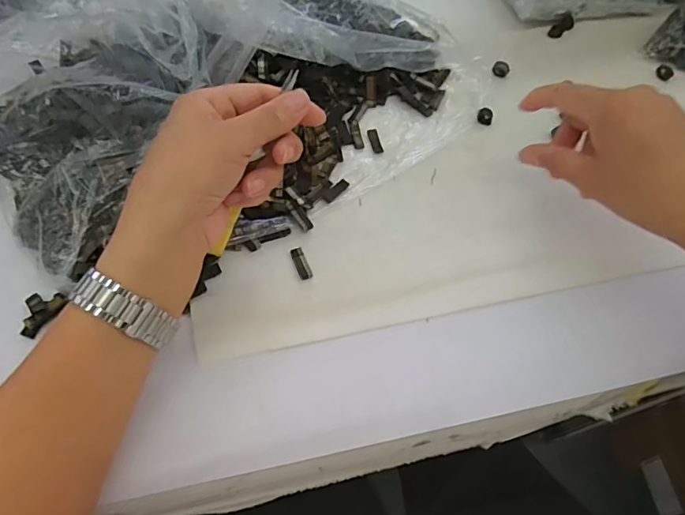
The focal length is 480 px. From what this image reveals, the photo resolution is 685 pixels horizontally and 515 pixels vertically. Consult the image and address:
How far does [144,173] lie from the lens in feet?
0.920

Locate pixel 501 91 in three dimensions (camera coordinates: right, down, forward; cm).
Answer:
(16.3, -17.1, 48.9)

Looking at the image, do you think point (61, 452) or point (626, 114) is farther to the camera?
point (626, 114)

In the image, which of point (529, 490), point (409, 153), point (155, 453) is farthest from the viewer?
point (529, 490)

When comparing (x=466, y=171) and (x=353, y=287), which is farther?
(x=466, y=171)

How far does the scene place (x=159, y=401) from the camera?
1.001 ft

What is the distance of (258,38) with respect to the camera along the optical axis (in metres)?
0.414

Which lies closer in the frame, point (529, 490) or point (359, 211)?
point (359, 211)

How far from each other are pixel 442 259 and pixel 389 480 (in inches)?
15.13

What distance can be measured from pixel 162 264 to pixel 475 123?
0.329 metres

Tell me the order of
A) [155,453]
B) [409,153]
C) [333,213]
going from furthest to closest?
[409,153], [333,213], [155,453]

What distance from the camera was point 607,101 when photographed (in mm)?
318

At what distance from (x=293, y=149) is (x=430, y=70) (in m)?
0.238

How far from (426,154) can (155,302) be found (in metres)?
0.280

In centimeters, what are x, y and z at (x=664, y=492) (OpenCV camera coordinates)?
(59.0, 43.1, 87.4)

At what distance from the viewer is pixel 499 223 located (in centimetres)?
40.6

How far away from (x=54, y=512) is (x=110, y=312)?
0.108 metres

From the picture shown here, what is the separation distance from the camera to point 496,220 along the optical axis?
407 mm

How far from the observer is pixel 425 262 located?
1.252ft

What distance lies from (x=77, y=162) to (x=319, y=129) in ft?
0.671

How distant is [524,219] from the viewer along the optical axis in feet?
1.338

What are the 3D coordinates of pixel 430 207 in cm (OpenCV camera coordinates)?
(7.6, -4.3, 41.2)

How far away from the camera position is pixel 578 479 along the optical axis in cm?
98.7
